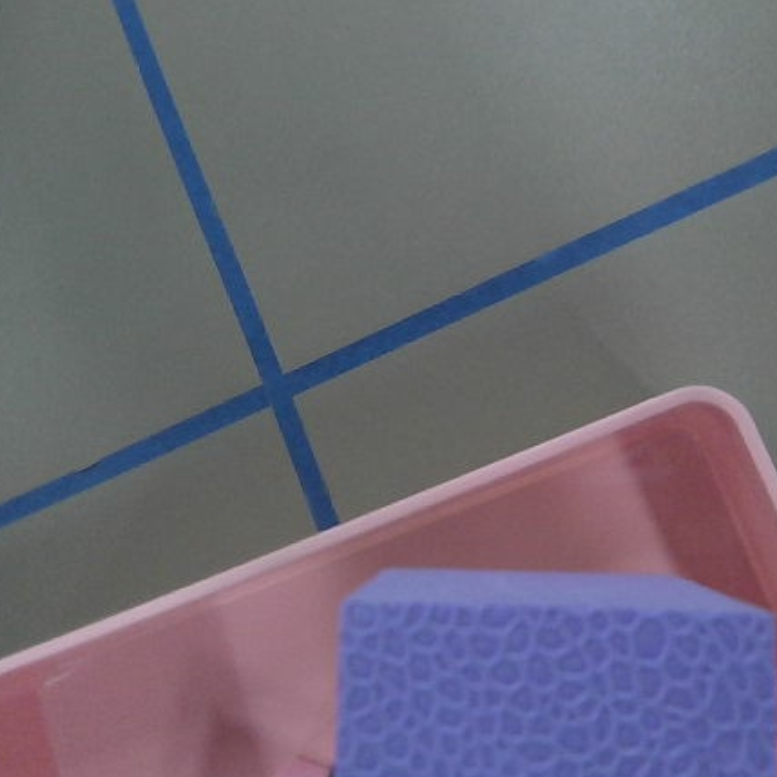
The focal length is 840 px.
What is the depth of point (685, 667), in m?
0.103
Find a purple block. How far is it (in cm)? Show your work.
Pixel: (479, 676)
Endpoints: (339, 675), (776, 675)
Size in pixels = 776 - 339 = 437 px
Actual size ≈ 5.4 cm
Distance from the camera = focal length · actual size / size in pixels = 840 · 5.4 / 437 = 10.4 cm
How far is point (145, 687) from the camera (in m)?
0.347
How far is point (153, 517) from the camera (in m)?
0.360
